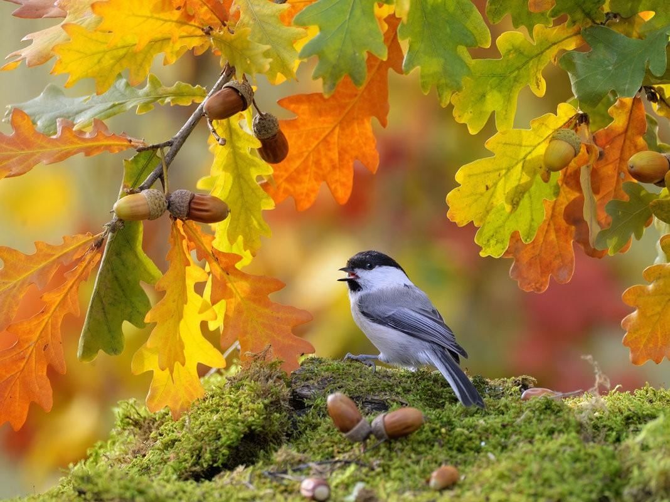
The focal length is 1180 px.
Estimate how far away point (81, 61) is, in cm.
56.3
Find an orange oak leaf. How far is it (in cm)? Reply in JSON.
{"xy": [177, 334], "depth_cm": 58.7}
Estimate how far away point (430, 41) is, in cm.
55.8
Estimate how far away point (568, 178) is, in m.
0.63
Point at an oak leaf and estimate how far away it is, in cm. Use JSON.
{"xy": [123, 285], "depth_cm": 60.6}
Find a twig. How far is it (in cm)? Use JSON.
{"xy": [186, 131], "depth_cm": 58.5}
